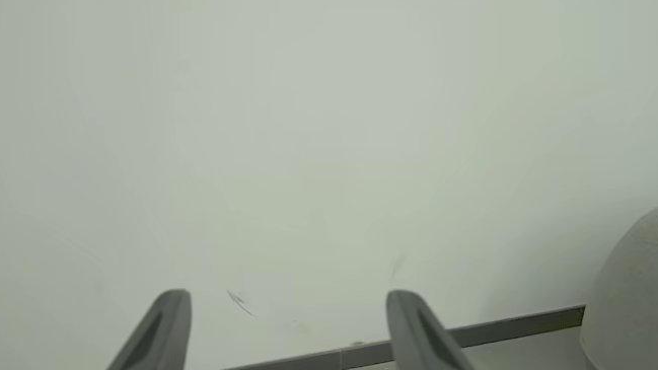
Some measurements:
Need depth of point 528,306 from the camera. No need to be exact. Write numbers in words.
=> Ninety-four centimetres.
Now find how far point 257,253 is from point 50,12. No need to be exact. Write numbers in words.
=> Forty-three centimetres.
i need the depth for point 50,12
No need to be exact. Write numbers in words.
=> Sixty-two centimetres.
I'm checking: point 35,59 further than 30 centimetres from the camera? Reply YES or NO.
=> YES.
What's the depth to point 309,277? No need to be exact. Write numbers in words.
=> Eighty-one centimetres.
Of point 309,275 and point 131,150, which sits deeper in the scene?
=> Point 309,275.
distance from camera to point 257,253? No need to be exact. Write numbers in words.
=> Seventy-seven centimetres.
